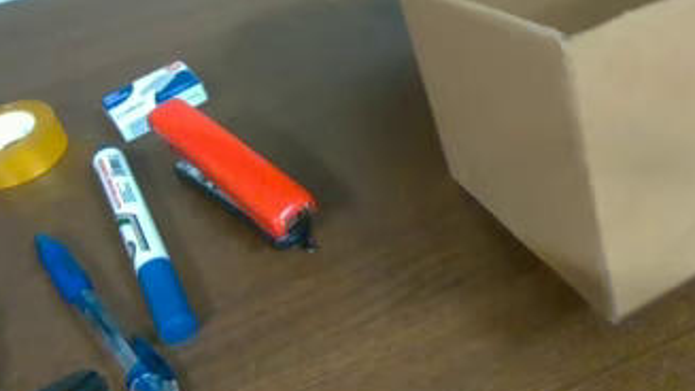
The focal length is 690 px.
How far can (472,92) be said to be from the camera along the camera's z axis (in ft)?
0.820

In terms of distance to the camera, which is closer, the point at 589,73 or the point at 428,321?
the point at 589,73

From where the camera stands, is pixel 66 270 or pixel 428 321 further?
pixel 66 270

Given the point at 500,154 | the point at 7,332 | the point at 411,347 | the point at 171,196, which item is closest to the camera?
the point at 500,154

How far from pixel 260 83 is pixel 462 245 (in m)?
0.184

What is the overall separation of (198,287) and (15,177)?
149mm

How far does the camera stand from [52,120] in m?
0.420

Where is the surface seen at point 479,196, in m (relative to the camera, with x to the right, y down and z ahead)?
(0.058, 0.000, 0.295)

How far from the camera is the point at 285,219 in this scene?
0.305 m

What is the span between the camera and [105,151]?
0.383 meters

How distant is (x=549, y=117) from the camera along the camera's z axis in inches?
8.10

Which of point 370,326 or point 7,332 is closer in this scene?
point 370,326

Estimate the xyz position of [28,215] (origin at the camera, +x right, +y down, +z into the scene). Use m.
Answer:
(-0.161, 0.010, 0.385)

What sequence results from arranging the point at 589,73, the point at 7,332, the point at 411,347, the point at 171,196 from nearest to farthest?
the point at 589,73 → the point at 411,347 → the point at 7,332 → the point at 171,196

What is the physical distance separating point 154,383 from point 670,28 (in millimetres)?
224

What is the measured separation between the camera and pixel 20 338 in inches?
12.82

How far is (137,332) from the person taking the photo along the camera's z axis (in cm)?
31.3

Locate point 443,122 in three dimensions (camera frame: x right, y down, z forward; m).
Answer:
(0.041, -0.031, 0.291)

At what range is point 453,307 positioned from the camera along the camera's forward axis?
283mm

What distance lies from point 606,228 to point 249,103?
25.7 cm

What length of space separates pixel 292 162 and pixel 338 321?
10.8 cm

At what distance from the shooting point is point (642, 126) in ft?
0.645

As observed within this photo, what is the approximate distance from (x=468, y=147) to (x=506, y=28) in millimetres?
79
